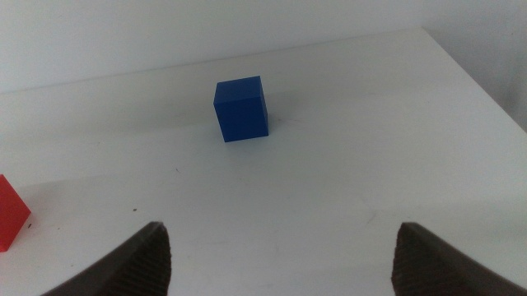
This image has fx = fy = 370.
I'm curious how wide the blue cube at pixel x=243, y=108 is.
5.4cm
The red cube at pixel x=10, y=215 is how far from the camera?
34.9cm
